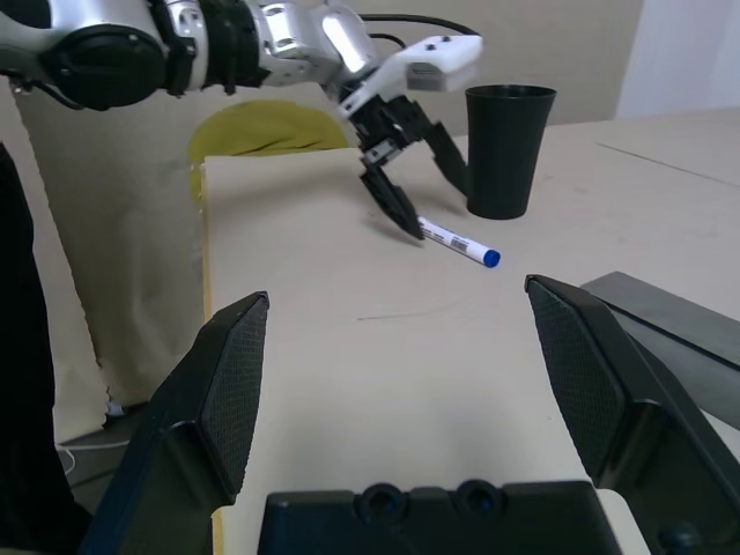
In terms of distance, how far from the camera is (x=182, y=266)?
1.210 m

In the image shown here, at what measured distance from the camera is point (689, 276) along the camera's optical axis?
0.356m

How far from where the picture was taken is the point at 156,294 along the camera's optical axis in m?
1.216

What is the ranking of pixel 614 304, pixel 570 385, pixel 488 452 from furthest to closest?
1. pixel 614 304
2. pixel 488 452
3. pixel 570 385

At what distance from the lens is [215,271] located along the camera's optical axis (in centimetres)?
38.5

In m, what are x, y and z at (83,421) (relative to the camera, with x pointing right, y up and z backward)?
(-0.756, -0.389, -1.213)

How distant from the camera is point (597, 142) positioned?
2.341 ft

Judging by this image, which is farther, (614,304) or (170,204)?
(170,204)

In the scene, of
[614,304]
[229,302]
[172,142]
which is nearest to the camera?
[614,304]

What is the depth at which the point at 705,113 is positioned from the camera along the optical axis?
88.1 centimetres

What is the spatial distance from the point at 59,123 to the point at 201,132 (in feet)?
1.020

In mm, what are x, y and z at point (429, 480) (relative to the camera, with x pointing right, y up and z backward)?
(30, -94, -209)

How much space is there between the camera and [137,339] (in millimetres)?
1244

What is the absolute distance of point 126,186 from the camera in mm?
1071

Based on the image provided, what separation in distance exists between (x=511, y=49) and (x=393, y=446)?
121.8 centimetres

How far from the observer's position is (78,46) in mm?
280

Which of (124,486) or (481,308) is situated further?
(481,308)

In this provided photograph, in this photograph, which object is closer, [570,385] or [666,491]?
[666,491]

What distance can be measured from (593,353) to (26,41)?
34.8cm

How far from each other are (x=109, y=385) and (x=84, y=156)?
635 mm

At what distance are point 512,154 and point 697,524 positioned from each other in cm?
40.2

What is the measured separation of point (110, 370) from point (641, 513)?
140.4 cm

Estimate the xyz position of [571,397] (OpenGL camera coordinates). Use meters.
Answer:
(0.047, -0.027, -0.101)
